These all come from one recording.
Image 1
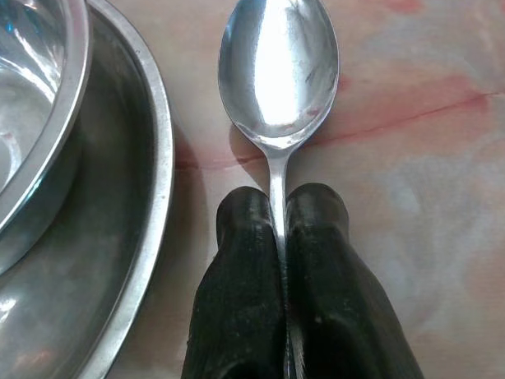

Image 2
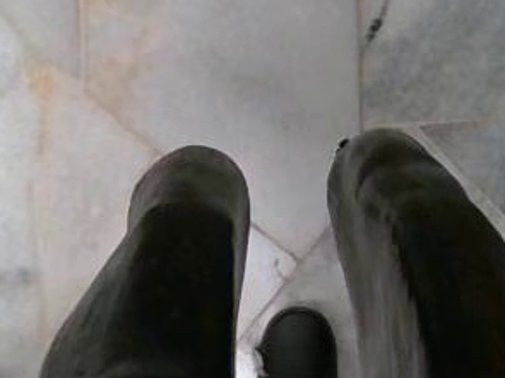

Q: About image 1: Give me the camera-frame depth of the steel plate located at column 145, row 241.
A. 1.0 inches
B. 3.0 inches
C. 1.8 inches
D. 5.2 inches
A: B
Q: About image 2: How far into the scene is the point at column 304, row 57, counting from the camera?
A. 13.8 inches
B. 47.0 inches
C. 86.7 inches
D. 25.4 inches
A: D
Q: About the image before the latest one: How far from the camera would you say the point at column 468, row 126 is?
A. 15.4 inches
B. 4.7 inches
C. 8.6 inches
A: B
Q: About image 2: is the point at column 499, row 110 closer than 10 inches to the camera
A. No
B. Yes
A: A
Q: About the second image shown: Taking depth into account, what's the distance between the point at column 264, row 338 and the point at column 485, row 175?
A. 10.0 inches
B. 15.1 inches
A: A
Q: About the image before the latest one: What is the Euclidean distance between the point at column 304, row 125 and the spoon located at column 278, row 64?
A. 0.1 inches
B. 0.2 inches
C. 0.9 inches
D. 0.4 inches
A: C
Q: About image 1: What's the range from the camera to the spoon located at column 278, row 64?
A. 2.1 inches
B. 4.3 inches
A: B
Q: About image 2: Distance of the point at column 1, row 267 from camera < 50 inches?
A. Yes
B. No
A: A
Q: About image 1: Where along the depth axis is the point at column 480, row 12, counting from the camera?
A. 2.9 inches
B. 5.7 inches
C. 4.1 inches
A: B
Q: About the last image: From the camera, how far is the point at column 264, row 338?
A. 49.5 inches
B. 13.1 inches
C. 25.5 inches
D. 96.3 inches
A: C
